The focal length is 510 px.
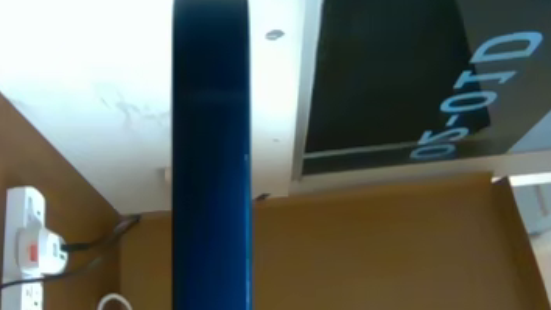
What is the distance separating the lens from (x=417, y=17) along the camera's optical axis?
25.05 inches

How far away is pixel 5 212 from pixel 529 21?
683mm

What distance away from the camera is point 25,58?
0.523 meters

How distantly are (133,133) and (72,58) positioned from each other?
19.4 cm

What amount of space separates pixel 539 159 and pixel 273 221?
0.567 meters

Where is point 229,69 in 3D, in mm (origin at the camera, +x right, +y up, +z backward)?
(-7, 12, -70)

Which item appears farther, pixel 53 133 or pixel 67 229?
pixel 67 229

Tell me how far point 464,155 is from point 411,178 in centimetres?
11.7

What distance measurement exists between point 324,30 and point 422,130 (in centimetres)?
39.0

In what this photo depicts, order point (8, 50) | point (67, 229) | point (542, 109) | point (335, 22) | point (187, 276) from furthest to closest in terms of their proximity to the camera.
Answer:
point (542, 109), point (67, 229), point (335, 22), point (8, 50), point (187, 276)

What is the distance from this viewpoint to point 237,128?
0.069 m

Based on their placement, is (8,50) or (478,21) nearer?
(8,50)

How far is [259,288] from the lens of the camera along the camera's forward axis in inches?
38.72

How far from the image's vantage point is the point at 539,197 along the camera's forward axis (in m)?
1.887

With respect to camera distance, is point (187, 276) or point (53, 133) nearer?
point (187, 276)

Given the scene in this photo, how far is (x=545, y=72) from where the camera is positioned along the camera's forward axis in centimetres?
81.3

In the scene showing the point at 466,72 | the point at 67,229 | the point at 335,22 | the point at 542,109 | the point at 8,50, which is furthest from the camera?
the point at 542,109

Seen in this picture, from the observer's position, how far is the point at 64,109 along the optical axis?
2.061 feet

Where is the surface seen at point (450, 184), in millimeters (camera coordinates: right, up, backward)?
(351, -61, -1073)

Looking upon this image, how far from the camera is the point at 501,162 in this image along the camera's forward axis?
1.107 metres

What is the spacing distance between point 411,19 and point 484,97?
290 millimetres

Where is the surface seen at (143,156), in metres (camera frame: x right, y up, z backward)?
(-0.212, -0.003, -0.792)

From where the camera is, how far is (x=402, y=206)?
1051 millimetres
